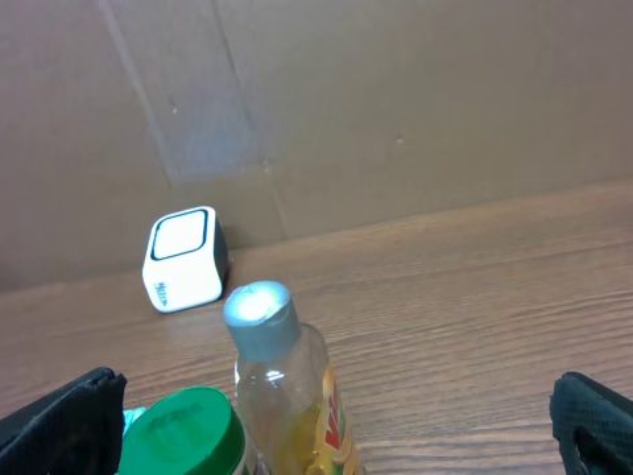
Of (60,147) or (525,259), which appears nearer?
(525,259)

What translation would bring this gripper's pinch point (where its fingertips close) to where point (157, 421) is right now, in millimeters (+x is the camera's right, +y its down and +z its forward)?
(-100, 74, 163)

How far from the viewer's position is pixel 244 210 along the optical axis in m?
0.66

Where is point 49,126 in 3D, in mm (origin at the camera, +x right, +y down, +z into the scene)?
(-383, -161, 642)

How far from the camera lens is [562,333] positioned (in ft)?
1.11

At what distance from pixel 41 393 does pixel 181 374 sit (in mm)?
159

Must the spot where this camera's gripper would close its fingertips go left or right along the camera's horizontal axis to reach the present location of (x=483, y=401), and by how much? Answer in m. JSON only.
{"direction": "right", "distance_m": 0.115}

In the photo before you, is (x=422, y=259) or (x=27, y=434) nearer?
(x=27, y=434)

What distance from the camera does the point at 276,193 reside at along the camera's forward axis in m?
0.64

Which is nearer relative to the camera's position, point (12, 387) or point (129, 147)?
point (12, 387)

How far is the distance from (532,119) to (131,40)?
0.54 meters

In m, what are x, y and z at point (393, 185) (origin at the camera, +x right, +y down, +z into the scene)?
(0.112, -0.075, 0.607)

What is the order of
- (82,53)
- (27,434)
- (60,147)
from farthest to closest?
(60,147)
(82,53)
(27,434)

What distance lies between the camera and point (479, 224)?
0.55 meters

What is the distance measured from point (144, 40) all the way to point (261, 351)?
52.7 centimetres

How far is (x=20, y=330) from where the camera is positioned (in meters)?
0.62

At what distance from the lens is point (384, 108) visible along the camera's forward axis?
0.56 meters

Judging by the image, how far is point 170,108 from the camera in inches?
23.78

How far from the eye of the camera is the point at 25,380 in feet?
1.63

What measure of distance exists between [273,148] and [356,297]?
258 mm

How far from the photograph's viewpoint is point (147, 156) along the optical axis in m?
0.64

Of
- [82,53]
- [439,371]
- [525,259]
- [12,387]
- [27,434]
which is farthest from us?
[82,53]

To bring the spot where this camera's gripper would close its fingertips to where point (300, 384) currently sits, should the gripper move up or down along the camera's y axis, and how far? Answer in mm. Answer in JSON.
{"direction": "down", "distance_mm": 33}

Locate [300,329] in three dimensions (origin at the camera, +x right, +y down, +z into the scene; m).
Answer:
(-0.007, 0.042, 0.199)

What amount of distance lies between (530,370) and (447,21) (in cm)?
41.1

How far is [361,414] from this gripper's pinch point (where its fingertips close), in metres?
0.25

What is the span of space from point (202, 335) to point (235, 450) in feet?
0.84
